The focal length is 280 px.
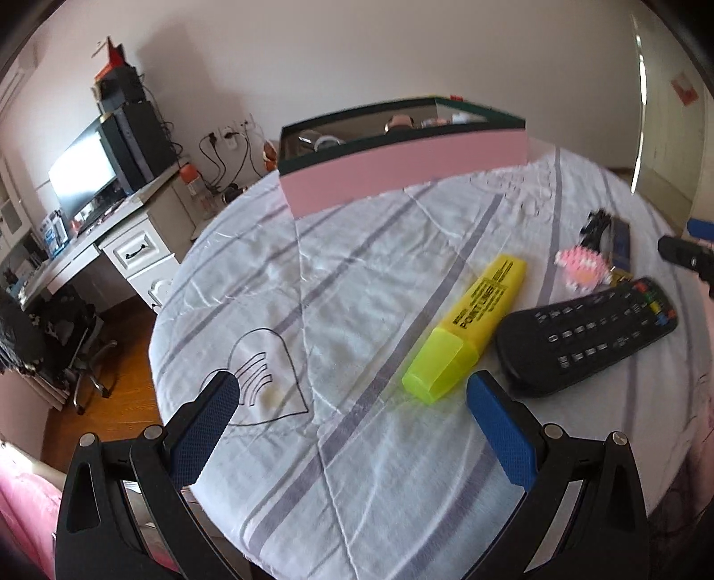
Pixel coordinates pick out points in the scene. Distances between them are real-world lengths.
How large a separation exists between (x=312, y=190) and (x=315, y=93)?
3.766 ft

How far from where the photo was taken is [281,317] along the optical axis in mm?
164

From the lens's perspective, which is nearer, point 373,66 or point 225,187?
point 373,66

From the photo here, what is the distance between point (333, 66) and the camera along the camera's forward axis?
0.942 m

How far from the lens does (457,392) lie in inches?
4.27

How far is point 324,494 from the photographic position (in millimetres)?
90

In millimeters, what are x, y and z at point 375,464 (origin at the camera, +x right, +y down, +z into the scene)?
(10, 68, 95)

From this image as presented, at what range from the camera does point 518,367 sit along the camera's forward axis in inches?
3.77

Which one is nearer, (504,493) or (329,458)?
(504,493)

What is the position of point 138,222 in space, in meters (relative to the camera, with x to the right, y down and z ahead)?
(-0.740, -0.249, 0.723)

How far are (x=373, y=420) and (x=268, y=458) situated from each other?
51mm

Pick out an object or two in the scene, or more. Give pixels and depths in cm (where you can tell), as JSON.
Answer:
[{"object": "monitor", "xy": [85, 173]}, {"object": "office chair", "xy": [66, 348]}, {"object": "round cloth-covered table", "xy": [357, 277], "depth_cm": 17.6}, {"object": "yellow highlighter", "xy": [468, 325], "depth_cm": 11.8}, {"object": "black remote control", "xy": [588, 334]}]

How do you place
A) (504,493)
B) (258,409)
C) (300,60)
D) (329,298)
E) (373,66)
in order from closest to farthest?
(504,493) < (258,409) < (329,298) < (300,60) < (373,66)

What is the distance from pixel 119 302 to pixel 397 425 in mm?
2286

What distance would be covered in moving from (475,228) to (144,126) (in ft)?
4.172

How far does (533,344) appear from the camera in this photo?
99 mm

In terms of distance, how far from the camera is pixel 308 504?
0.088 metres

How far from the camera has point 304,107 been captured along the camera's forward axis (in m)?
1.060
